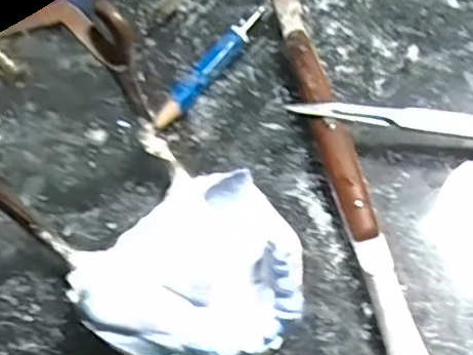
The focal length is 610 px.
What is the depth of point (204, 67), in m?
0.215
